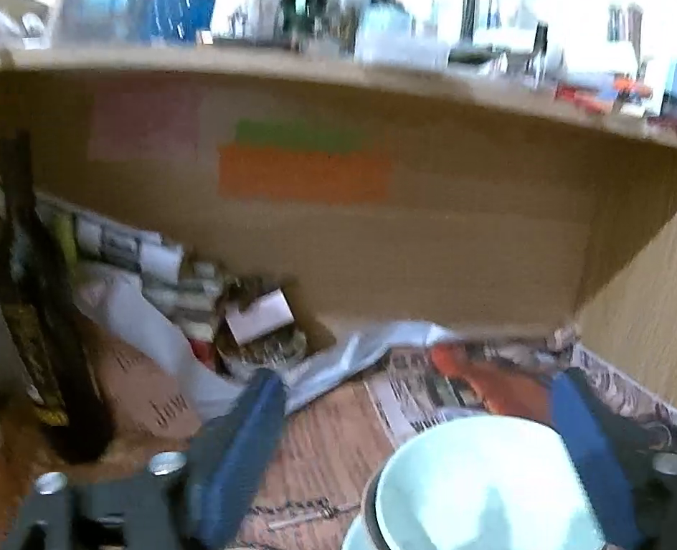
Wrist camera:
Between pixel (409, 347) and pixel (239, 49), the one closer to the camera is pixel (239, 49).
Relative to the camera, pixel (285, 247) sits at a depth of 22 inches.
Pixel (492, 331) has a depth from the camera of 25 inches.
